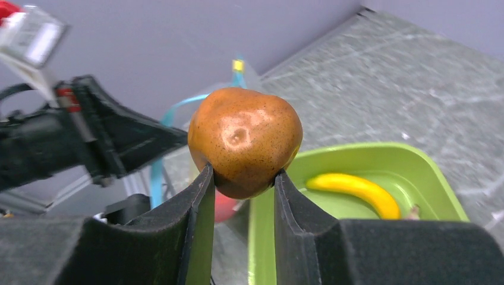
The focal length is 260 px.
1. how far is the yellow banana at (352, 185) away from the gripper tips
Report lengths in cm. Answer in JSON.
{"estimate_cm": 32.1}
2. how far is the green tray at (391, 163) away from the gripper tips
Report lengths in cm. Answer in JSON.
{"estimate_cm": 35.2}
